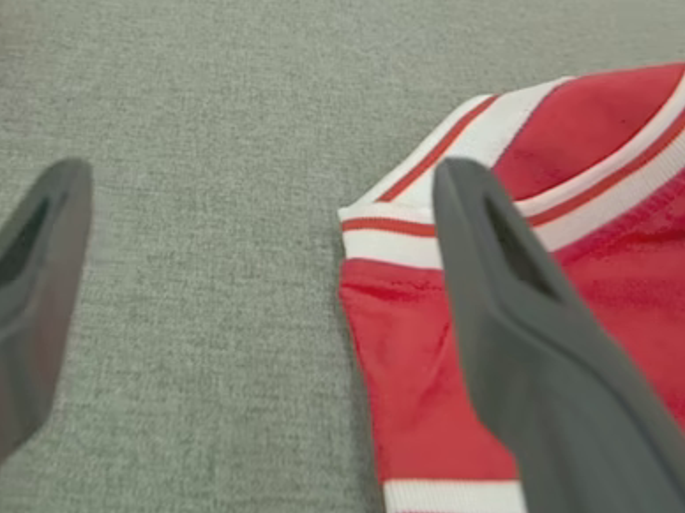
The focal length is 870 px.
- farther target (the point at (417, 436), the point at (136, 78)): The point at (136, 78)
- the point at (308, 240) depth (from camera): 21.9 cm
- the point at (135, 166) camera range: 22.6 cm
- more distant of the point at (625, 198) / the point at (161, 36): The point at (161, 36)
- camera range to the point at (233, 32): 28.4 cm
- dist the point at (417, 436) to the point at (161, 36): 16.1 cm
